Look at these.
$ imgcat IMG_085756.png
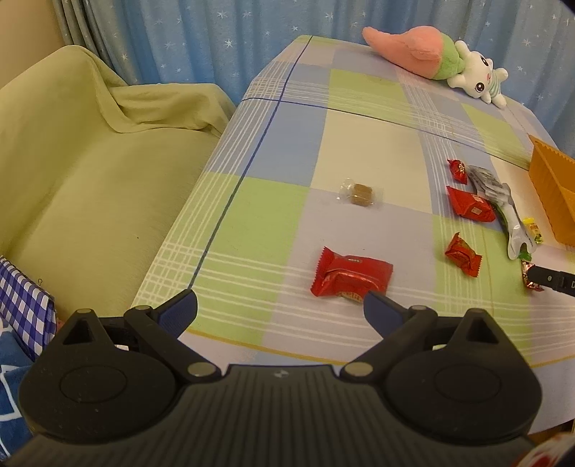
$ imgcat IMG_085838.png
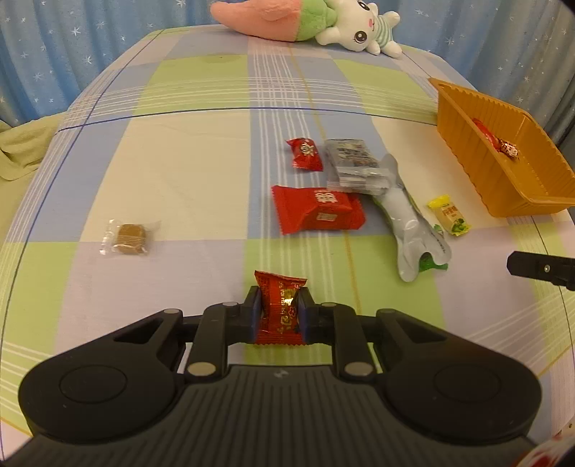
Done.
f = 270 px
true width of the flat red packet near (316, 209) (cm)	3.2
